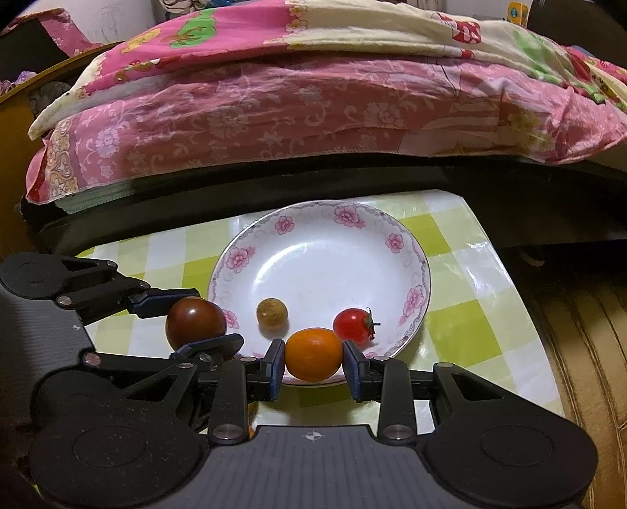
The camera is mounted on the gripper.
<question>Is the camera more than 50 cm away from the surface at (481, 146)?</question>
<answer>no</answer>
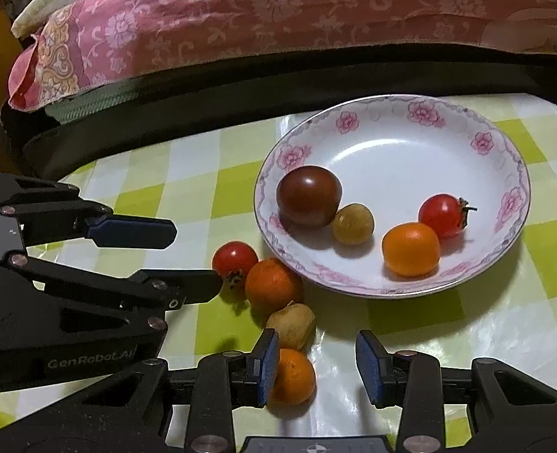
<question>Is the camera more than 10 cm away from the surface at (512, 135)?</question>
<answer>yes</answer>
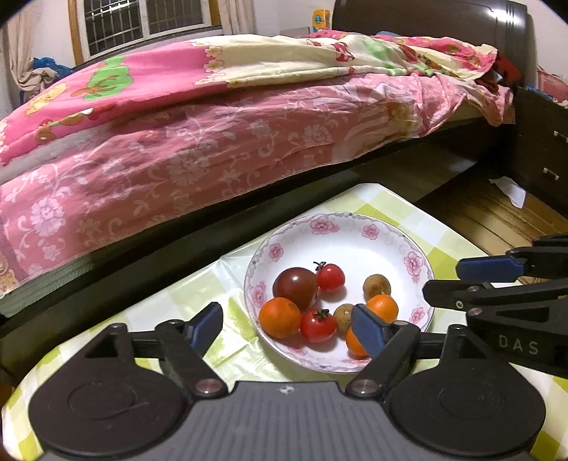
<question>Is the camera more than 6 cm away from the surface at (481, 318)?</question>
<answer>yes</answer>
